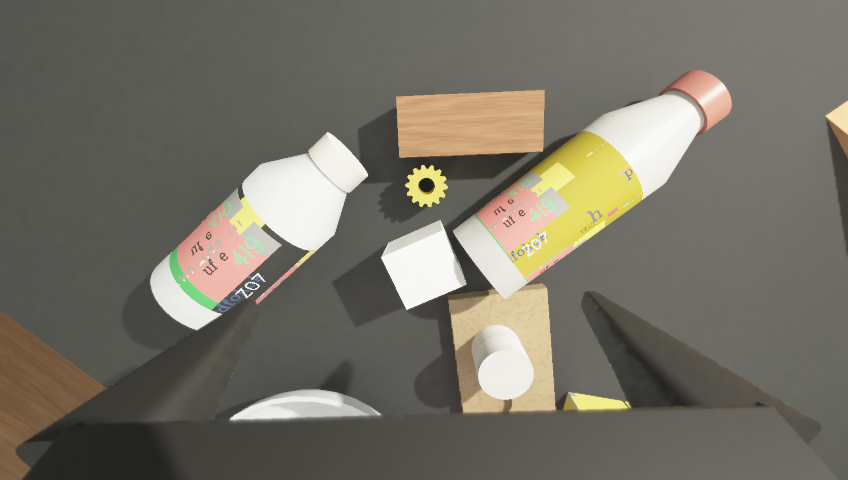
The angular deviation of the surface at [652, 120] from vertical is 53°.
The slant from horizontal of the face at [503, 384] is 0°.
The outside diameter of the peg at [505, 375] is 3.1 cm.
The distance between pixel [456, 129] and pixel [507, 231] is 5.9 cm.
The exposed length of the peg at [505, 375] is 3.1 cm.
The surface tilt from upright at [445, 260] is 90°.
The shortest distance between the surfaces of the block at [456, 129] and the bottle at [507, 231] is 0.5 cm.
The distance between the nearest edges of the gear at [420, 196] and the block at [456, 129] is 0.4 cm.
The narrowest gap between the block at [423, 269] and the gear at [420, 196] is 1.2 cm.
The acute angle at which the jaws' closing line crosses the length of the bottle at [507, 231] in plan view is 38°.
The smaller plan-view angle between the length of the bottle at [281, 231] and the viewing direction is 47°.
